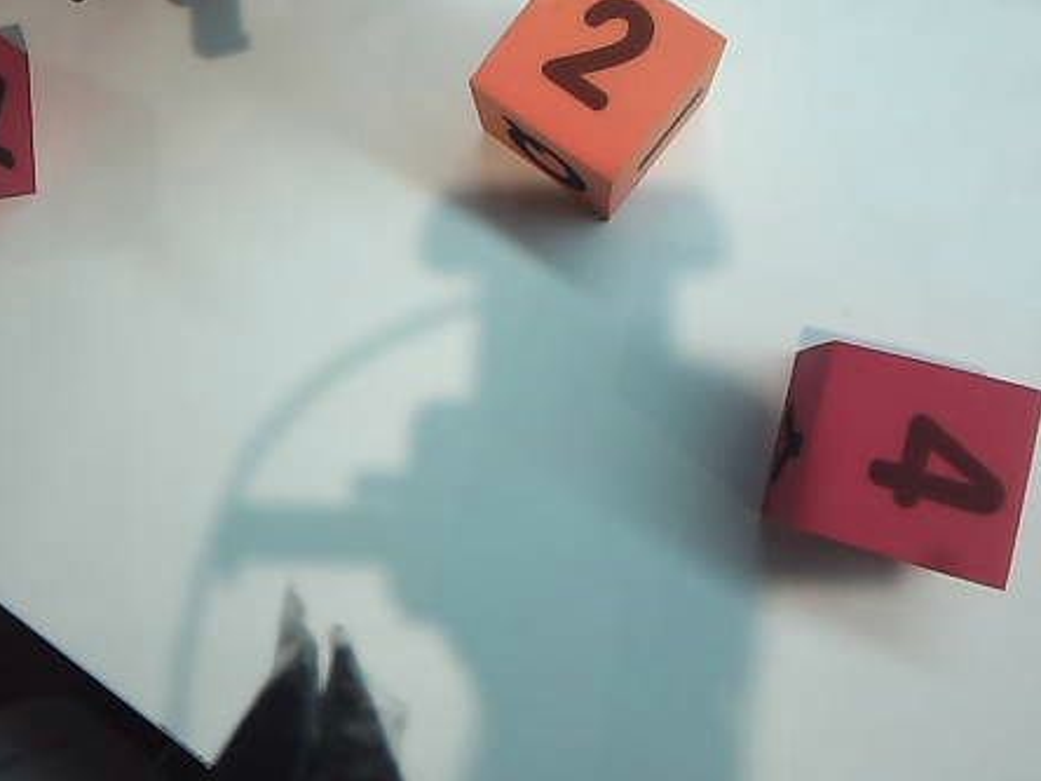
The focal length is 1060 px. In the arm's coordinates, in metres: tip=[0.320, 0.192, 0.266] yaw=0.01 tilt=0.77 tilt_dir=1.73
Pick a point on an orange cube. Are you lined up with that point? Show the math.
Orange cube: pixel (589, 83)
Spot straight below the gripper: (503, 543)
Error right in the image ≈ 0.027 m
Error up in the image ≈ 0.126 m
Image right, in the arm's axes = (cos(yaw), sin(yaw)) = (cos(0.01), sin(0.01)) = (1.000, 0.010)
Image up, in the arm's axes = (-sin(yaw), cos(yaw)) = (-0.010, 1.000)
Move = error right * image right + error up * image up = 0.027 * (1.000, 0.010) + 0.126 * (-0.010, 1.000) = (0.026, 0.126) m
Goal = tip + move = (0.320, 0.192) + (0.026, 0.126) = (0.346, 0.318) m
Length of the move = sqrt(0.026^2 + 0.126^2) = 0.129 m
Lined up (within 0.02 m)? 0.129 >= 0.02, so no
